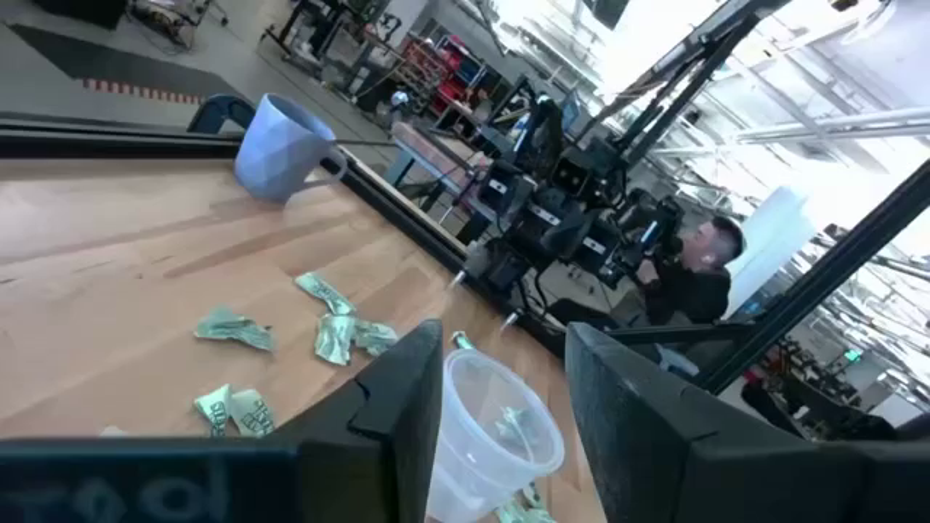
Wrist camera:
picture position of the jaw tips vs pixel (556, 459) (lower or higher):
Higher
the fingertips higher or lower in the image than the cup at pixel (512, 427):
Higher
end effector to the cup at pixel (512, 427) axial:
215mm
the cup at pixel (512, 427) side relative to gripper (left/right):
Right
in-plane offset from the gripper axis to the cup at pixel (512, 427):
24mm right and 196mm down
